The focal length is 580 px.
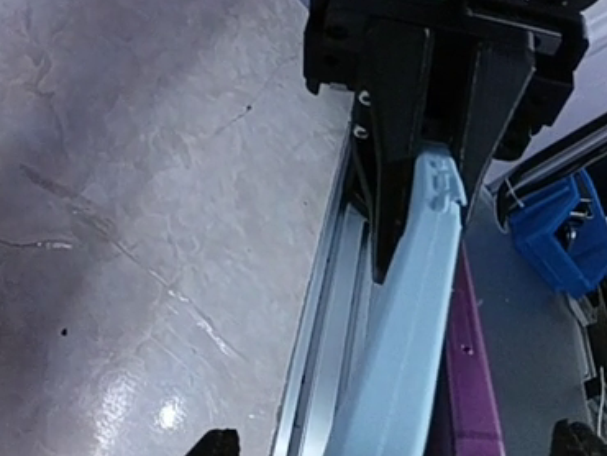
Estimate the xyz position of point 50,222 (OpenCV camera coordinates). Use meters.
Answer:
(-0.120, -0.001, 0.258)

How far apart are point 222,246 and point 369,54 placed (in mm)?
193

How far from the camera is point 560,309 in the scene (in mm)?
812

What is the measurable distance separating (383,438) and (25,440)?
0.183m

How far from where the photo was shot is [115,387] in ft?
0.805

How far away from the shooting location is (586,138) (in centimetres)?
72.1

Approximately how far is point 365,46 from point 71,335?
0.173 meters

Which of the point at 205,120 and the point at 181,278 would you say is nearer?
the point at 181,278

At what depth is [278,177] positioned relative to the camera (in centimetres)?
42.3

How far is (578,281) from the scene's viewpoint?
2.568 feet

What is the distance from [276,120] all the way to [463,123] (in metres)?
0.303

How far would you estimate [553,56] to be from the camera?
190 mm

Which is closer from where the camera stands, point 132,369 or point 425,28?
point 425,28

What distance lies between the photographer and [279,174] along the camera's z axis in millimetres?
427

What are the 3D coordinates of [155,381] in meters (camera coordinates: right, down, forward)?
(-0.071, 0.073, 0.263)

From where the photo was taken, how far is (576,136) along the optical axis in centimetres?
73.3

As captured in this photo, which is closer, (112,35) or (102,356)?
(102,356)

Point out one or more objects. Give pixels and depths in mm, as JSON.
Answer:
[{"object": "purple slab", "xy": [461, 430], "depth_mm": 78}, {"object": "light-blue slab", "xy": [384, 397], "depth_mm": 79}]
